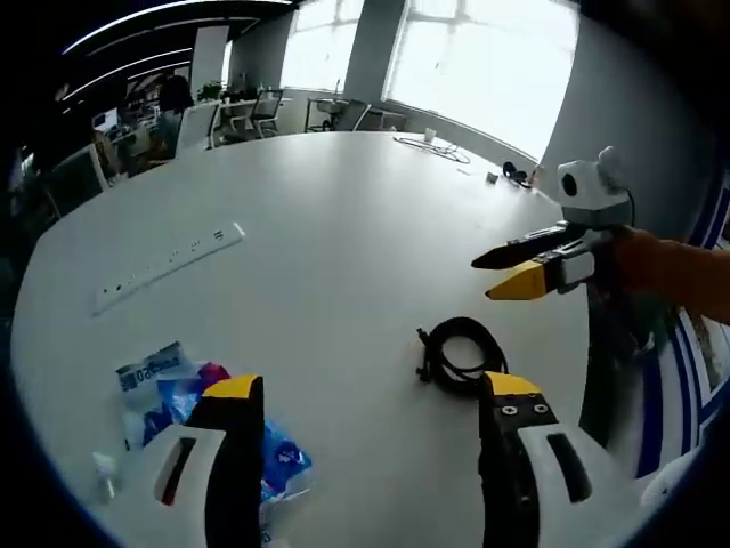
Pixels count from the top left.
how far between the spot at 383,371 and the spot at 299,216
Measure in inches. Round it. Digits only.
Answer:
12
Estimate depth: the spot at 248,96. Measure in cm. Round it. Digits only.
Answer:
237
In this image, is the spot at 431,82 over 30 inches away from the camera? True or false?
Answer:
true
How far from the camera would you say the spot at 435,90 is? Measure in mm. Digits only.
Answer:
1816
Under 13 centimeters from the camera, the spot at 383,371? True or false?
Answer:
false
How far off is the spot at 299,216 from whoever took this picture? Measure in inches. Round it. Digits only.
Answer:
16
